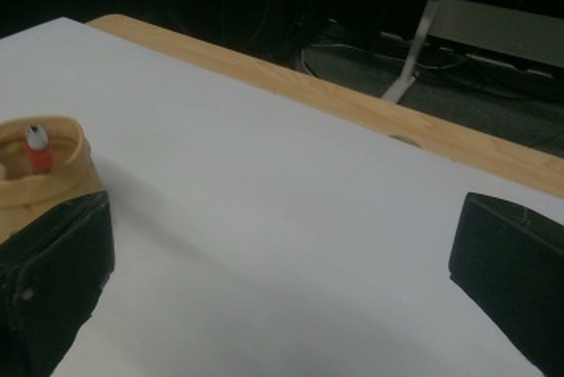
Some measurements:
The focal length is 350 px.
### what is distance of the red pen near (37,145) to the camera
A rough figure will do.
Roughly 7 in

